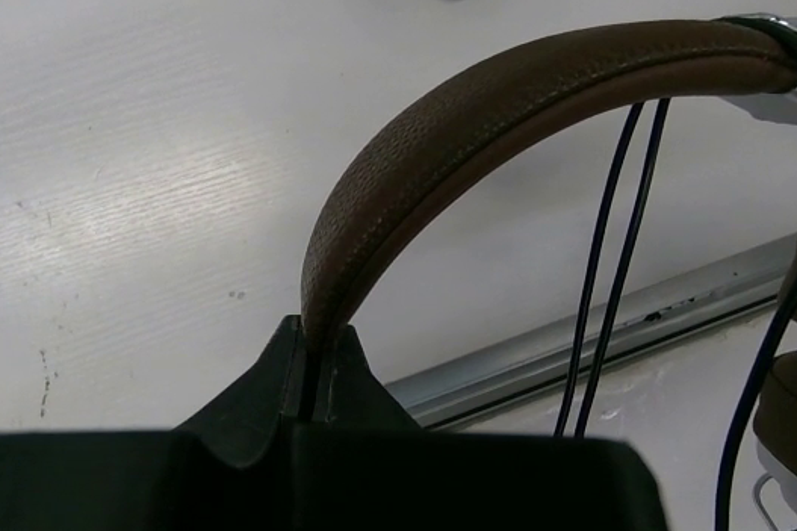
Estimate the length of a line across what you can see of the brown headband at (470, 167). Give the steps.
Physical size ≈ 9.6 cm
Endpoints: (304, 260), (728, 24)
Size in pixels = √((728 - 304)² + (260 - 24)²) = 485 px
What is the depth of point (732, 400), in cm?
39.1
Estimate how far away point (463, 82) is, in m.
0.117
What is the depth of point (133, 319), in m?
0.349
